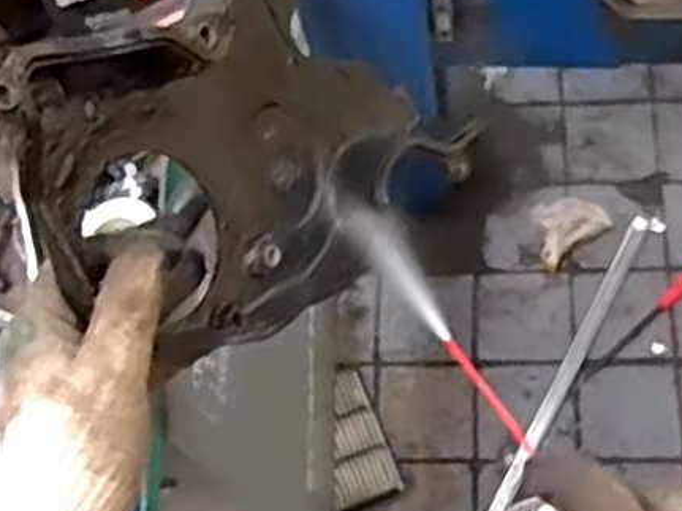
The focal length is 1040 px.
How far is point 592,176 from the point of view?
1688 mm

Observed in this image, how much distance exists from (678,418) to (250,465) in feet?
2.129

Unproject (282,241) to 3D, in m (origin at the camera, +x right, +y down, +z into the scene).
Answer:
(-0.032, -0.007, 0.576)

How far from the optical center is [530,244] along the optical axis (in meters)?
1.657

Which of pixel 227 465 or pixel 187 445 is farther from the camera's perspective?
pixel 227 465

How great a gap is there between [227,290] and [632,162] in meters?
1.276

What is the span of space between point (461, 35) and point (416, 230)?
1.357 feet

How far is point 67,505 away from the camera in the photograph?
0.432 meters

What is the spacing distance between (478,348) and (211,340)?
110.6 centimetres

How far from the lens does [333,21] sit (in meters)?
1.200

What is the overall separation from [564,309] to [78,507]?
1.262 meters

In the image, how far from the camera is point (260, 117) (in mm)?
566

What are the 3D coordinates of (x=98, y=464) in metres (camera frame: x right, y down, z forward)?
(-0.101, 0.088, 0.437)

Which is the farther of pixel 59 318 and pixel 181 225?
pixel 181 225

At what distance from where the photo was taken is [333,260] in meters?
0.582

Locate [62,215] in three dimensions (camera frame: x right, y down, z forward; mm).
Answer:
(-122, -17, 466)

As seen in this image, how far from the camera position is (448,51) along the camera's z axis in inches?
52.74

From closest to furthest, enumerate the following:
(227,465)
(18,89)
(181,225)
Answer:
(18,89) < (181,225) < (227,465)

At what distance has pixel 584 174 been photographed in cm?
169.7

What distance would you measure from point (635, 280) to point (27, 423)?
130.7cm

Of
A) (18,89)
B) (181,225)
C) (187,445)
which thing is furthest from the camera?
(187,445)

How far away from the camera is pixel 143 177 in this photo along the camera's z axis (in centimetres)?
73.8

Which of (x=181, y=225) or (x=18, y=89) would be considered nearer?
(x=18, y=89)
